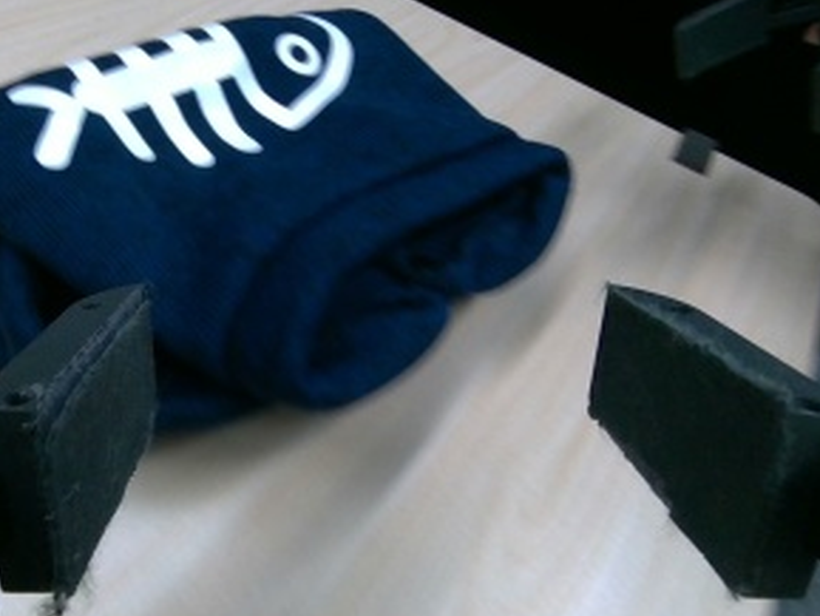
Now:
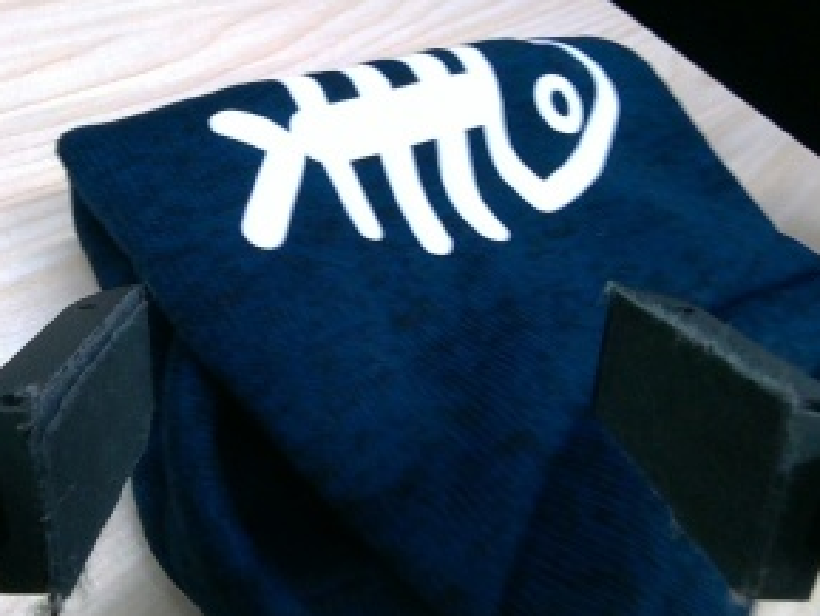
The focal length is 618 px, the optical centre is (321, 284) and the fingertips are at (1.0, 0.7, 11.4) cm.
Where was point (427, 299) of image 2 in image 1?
[188, 191]
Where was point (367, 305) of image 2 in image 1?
[138, 197]
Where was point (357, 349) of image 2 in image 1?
[126, 220]
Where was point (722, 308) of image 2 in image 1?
[420, 166]
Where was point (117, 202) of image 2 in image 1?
out of view
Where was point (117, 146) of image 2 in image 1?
out of view
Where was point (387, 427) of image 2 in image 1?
[147, 260]
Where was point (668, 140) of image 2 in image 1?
[396, 70]
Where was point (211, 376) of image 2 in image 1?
[20, 249]
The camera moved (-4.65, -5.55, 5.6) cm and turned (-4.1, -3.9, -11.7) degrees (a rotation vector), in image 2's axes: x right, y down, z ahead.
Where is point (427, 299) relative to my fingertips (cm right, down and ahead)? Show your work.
Same point in image 1: (188, 191)
Lens distortion: small
With the camera's turn undone = (188, 191) rotated by (4.1, 3.9, 11.7) degrees = (256, 126)
Disparity in y = 126 − 299 = -173 px
Pixels from centre = 126 − 284 = -158 px
Depth = (focal length × move down − pixels from centre × move ahead) ÷ disparity = (618 × (-5.55) − (-158) × 5.6) ÷ (-173) = (-3429.9 − (-884.8)) ÷ (-173) = -2545.1 ÷ (-173) = 14.7 cm
Right of the camera = (x − centre x) × depth ÷ focal length = (427 − 321) × 14.7 ÷ 618 = 2.5 cm
Down from the camera = (y − centre y) × depth ÷ focal length = (299 − 284) × 14.7 ÷ 618 = 0.4 cm
Offset = (right, down, depth) − fingertips = (2.5, 0.4, 14.7) − (1.0, 0.7, 11.4) = (1.5, -0.3, 3.3) cm
Would the fingertips close on that exact spot? no
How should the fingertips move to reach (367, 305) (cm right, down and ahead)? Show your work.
Same point in image 1: (138, 197)
Lens distortion: small
With the camera's turn undone = (138, 197) rotated by (4.1, 3.9, 11.7) degrees = (206, 122)
Disparity in y = 122 − 305 = -183 px
Pixels from centre = 122 − 284 = -162 px
Depth = (focal length × move down − pixels from centre × move ahead) ÷ disparity = (618 × (-5.55) − (-162) × 5.6) ÷ (-183) = (-3429.9 − (-907.2)) ÷ (-183) = -2522.7 ÷ (-183) = 13.8 cm
Right of the camera = (x − centre x) × depth ÷ focal length = (367 − 321) × 13.8 ÷ 618 = 1.0 cm
Down from the camera = (y − centre y) × depth ÷ focal length = (305 − 284) × 13.8 ÷ 618 = 0.5 cm
Offset = (right, down, depth) − fingertips = (1.0, 0.5, 13.8) − (1.0, 0.7, 11.4) = (0.0, -0.2, 2.4) cm
Would the fingertips close on that exact spot? no
